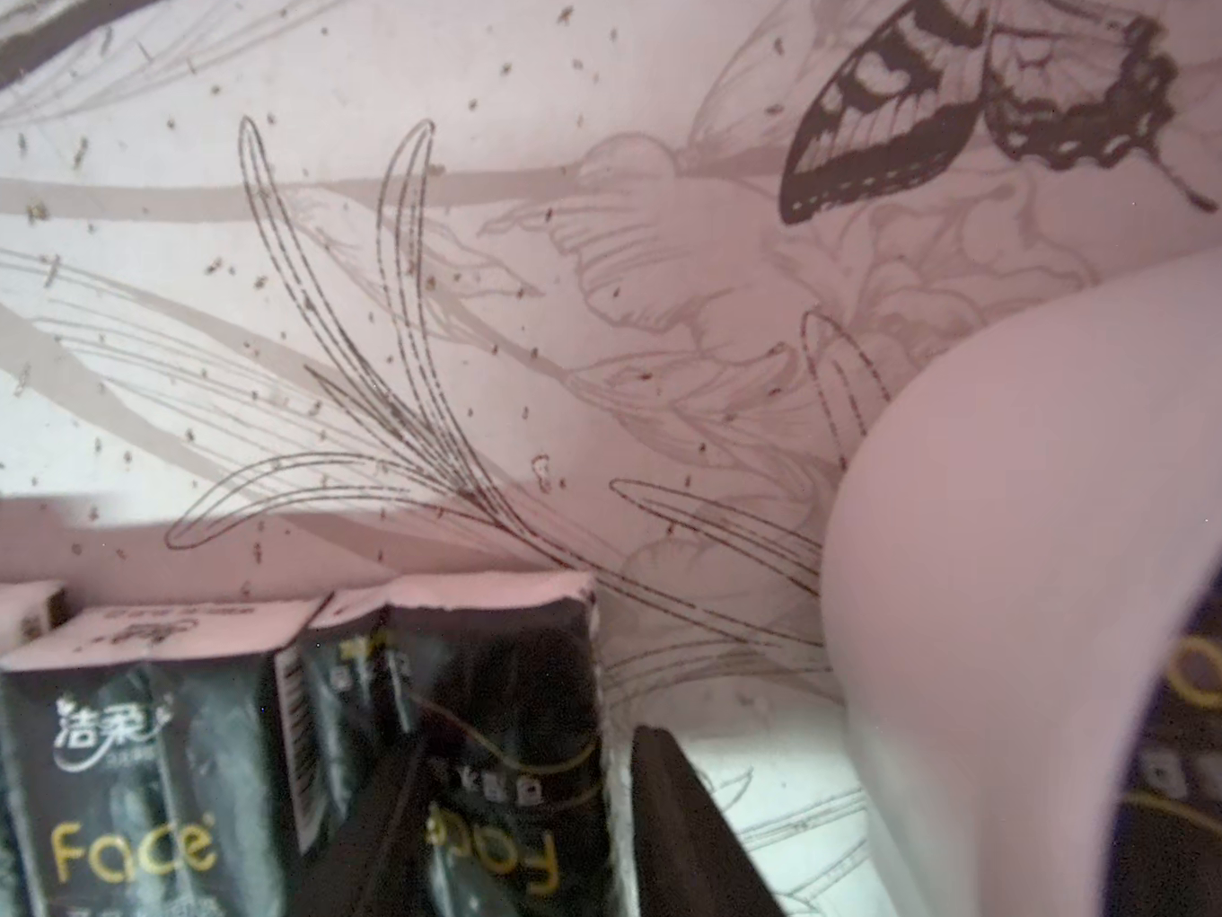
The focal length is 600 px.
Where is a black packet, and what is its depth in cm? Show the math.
Location: (160, 716)
Edges: (22, 794), (322, 785)
Apparent span = sqrt((322 - 22)**2 + (794 - 785)**2) = 300 px
Actual span ~ 4.6 cm
Distance from the camera = focal length * actual span / apparent span = 600 * 4.6 / 300 = 9.2 cm
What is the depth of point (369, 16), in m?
0.100
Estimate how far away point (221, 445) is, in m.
0.109
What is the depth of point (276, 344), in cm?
10.7
